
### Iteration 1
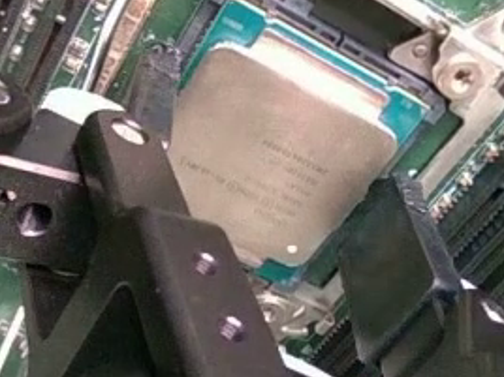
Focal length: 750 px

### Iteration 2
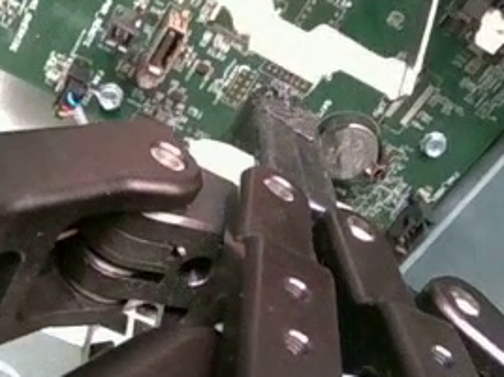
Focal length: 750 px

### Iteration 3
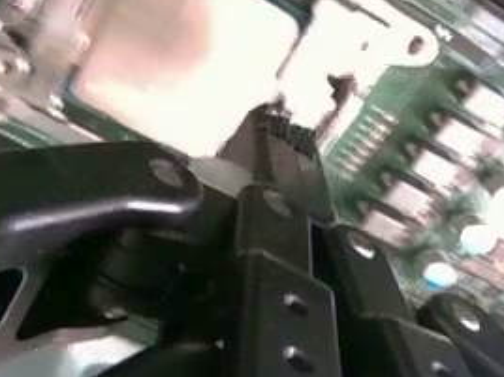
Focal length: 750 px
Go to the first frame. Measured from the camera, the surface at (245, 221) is 16 centimetres away.
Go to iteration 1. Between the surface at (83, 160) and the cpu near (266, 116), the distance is 5 centimetres.
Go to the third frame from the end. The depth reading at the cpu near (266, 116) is 14 centimetres.
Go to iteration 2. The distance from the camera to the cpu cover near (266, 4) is 15 centimetres.
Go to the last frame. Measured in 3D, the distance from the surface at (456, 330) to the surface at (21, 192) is 7 centimetres.
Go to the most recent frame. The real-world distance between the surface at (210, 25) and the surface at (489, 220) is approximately 9 centimetres.
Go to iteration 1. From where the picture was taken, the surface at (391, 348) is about 12 centimetres away.
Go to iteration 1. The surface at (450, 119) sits 15 centimetres from the camera.
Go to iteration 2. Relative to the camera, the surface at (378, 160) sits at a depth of 23 centimetres.
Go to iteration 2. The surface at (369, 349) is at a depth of 10 centimetres.
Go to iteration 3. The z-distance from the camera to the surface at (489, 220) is 20 centimetres.
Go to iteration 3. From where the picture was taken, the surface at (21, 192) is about 9 centimetres away.
